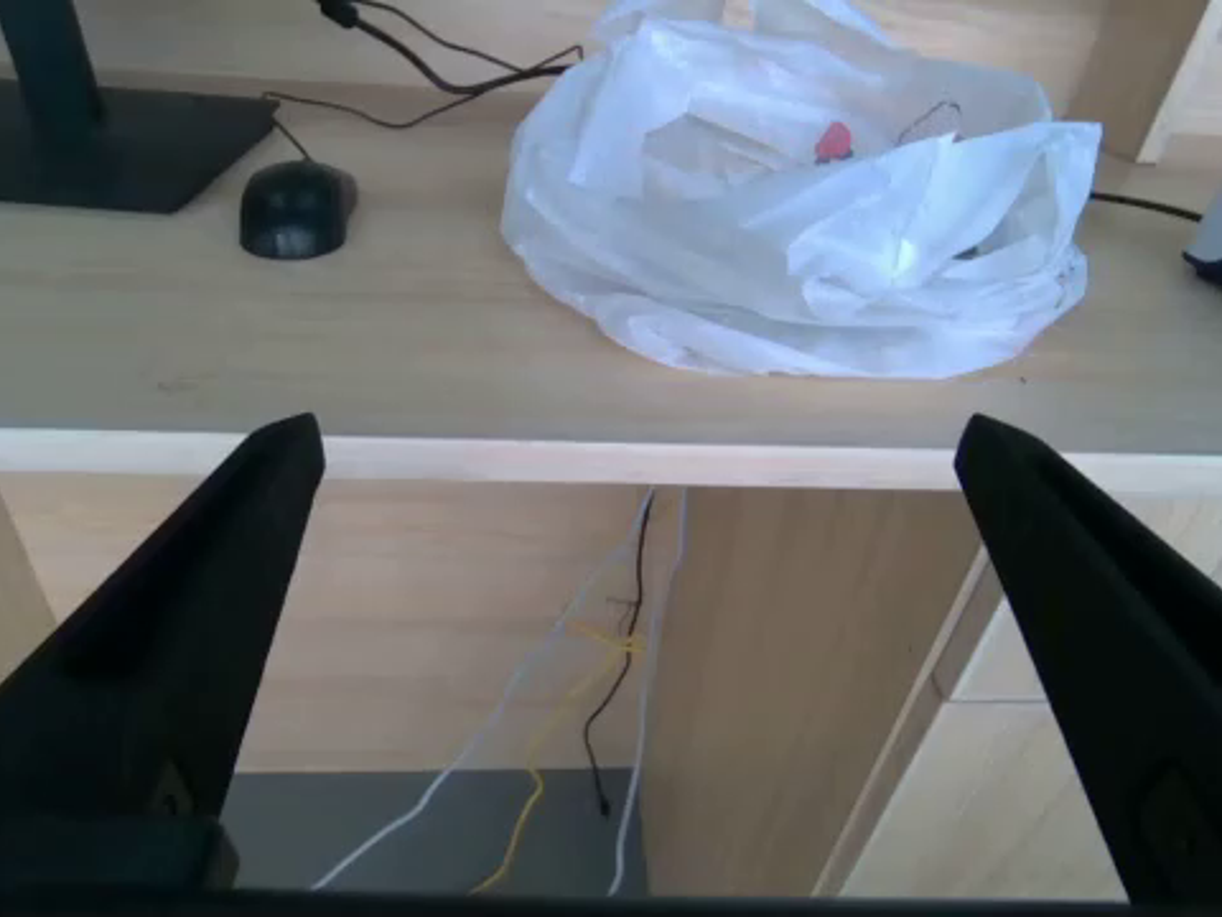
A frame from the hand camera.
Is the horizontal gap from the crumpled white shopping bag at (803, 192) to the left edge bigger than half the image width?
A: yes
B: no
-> A
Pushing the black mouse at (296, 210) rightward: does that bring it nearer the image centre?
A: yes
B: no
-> A
